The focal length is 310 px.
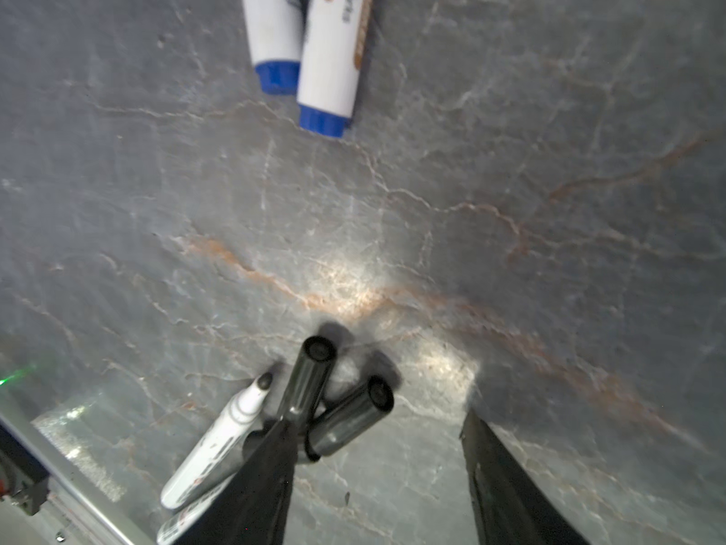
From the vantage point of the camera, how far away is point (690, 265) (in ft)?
0.217

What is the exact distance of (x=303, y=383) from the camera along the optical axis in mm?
107

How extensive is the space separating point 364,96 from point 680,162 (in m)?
0.075

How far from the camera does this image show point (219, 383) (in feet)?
0.483

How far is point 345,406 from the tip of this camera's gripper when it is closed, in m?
0.016

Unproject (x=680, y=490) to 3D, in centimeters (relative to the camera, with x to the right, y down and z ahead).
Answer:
(9.0, 5.8, 8.3)

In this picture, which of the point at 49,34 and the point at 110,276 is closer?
the point at 49,34

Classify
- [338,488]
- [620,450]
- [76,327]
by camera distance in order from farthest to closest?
[76,327] > [338,488] > [620,450]

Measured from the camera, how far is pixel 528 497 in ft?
0.209

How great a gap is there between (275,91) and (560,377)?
4.33 inches

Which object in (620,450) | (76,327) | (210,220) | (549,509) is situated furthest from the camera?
(76,327)

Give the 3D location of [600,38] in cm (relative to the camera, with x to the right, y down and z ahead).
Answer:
(5.0, -4.6, 6.0)

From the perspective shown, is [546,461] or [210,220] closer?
[546,461]

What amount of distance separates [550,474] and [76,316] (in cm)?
23.3

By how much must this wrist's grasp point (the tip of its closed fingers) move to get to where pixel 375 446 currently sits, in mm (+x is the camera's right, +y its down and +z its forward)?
(1, 17, 26)

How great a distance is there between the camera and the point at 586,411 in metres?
0.086

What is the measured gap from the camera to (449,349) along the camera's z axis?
0.316 ft

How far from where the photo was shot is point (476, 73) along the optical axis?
70 millimetres

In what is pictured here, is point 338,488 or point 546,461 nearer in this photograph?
point 546,461

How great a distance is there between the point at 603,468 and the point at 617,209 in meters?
0.074

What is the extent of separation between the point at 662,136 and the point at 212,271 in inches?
5.59

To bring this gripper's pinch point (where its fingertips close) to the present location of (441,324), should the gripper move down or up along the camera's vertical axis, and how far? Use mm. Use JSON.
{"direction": "up", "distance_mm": 32}

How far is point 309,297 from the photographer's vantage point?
0.111m

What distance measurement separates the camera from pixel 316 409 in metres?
0.127

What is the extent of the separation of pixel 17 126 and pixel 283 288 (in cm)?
14.3

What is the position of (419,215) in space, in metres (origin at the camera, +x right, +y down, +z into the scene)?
(0.016, -0.016, 0.086)

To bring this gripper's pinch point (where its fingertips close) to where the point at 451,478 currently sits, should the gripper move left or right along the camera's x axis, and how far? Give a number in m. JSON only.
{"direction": "right", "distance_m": 0.029}
